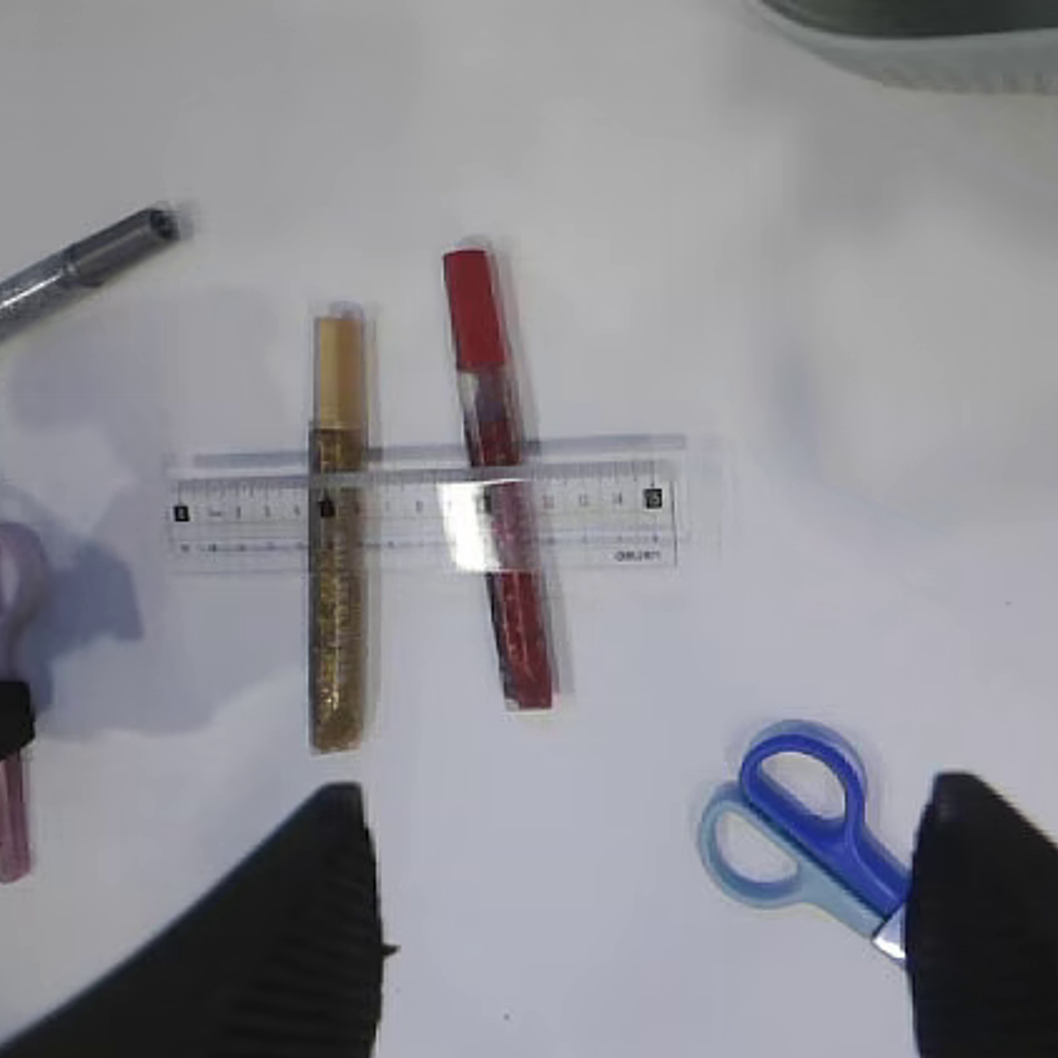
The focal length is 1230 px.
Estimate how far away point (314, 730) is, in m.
0.37
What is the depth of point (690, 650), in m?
0.34
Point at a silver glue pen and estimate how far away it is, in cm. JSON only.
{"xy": [71, 274], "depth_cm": 38.2}
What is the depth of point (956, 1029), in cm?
10.5
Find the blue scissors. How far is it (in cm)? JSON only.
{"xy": [846, 876], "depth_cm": 33.0}
